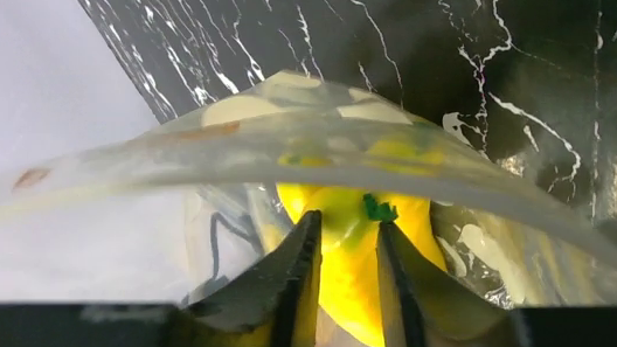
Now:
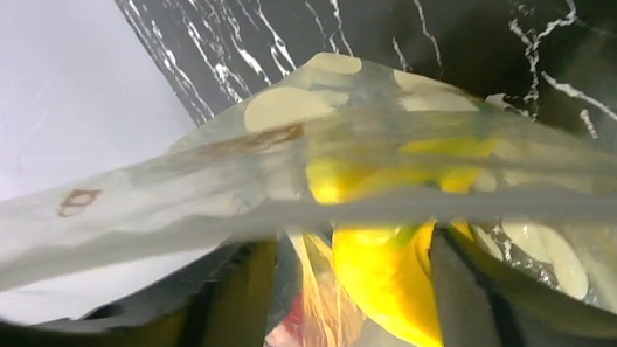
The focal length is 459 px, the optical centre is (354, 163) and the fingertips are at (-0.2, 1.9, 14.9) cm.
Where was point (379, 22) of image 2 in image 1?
[345, 48]
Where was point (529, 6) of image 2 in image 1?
[474, 34]
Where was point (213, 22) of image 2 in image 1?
[192, 47]
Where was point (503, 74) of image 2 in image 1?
[456, 94]
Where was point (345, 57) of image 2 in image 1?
[313, 78]
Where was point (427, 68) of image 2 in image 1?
[389, 89]
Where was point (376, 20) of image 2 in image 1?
[343, 46]
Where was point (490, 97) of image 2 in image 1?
[446, 115]
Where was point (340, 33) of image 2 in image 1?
[311, 57]
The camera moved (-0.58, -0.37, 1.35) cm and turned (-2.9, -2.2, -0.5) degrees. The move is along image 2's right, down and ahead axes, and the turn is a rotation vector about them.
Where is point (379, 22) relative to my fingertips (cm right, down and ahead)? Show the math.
In image 1: (345, 48)
Lens distortion: small
With the camera's turn undone = (345, 48) rotated by (2.9, 2.2, 0.5) degrees = (364, 23)
Disparity in x = 364 - 379 = -15 px
Pixels from centre = 364 - 354 = 10 px
Depth = (focal length · move right - pixels from centre · move ahead) / disparity = (459 · (-0.58) - 10 · 1.35) / (-15) = (-266.22 - 13.5) / (-15) = -279.72 / (-15) = 18.6 cm
Right of the camera = (x - centre x) · depth / focal length = (379 - 354) · 18.6 / 459 = 1.0 cm
Down from the camera = (y - centre y) · depth / focal length = (22 - 163) · 18.6 / 459 = -5.7 cm
Offset = (right, down, depth) - fingertips = (1.0, -5.7, 18.6) - (-0.2, 1.9, 14.9) = (1.2, -7.6, 3.7) cm
Is that point where the fingertips would close? no
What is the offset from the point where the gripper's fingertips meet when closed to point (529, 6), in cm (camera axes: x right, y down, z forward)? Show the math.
In image 1: (474, 34)
Lens distortion: small
With the camera's turn undone = (474, 34) rotated by (2.9, 2.2, 0.5) degrees = (496, 8)
Disparity in x = 496 - 529 = -33 px
Pixels from centre = 496 - 354 = 142 px
Depth = (focal length · move right - pixels from centre · move ahead) / disparity = (459 · (-0.58) - 142 · 1.35) / (-33) = (-266.22 - 191.7) / (-33) = -457.92 / (-33) = 13.9 cm
Right of the camera = (x - centre x) · depth / focal length = (529 - 354) · 13.9 / 459 = 5.3 cm
Down from the camera = (y - centre y) · depth / focal length = (6 - 163) · 13.9 / 459 = -4.8 cm
Offset = (right, down, depth) - fingertips = (5.3, -4.8, 13.9) - (-0.2, 1.9, 14.9) = (5.5, -6.7, -1.0) cm
Is that point where the fingertips would close? no
